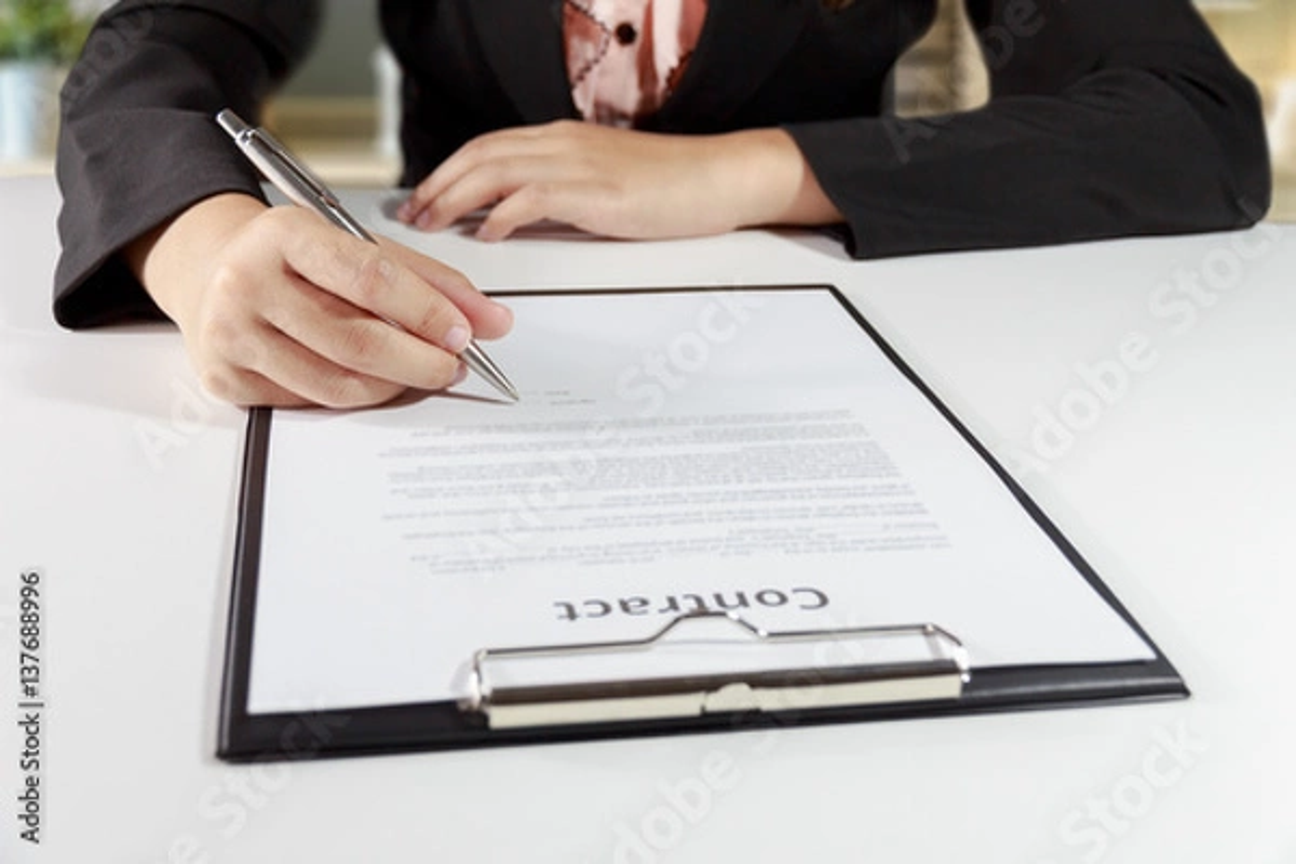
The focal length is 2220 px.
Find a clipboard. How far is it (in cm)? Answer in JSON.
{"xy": [675, 700], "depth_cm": 53.3}
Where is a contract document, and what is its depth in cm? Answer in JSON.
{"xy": [644, 508], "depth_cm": 60.6}
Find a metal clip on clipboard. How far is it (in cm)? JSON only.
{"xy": [716, 685], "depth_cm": 53.3}
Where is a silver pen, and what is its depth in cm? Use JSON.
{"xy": [331, 212], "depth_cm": 71.5}
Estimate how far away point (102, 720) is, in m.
0.534
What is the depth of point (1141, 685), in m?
0.548
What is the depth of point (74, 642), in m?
0.558
